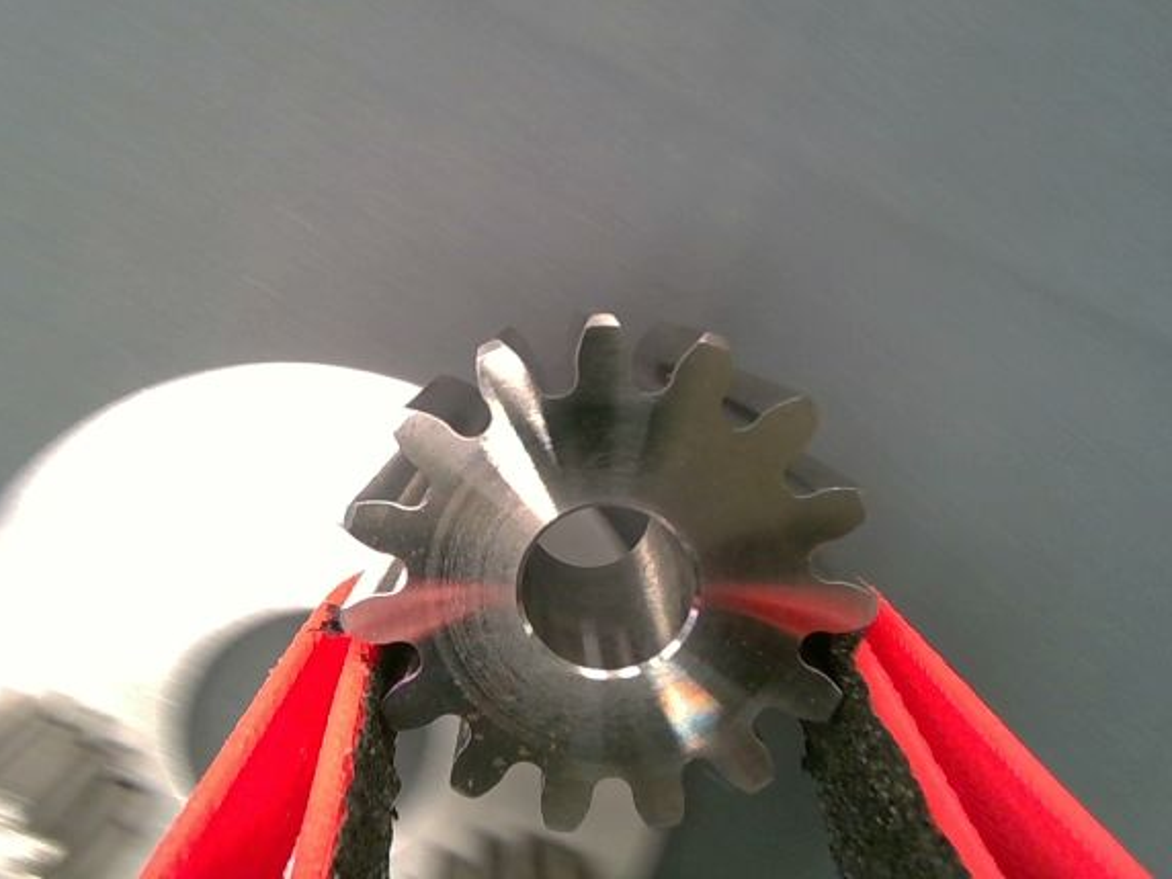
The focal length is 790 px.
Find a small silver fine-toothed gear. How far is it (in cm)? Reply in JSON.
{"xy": [609, 597], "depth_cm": 8.4}
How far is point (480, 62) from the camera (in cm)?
14.9
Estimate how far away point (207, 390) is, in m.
0.145
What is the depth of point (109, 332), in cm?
14.8
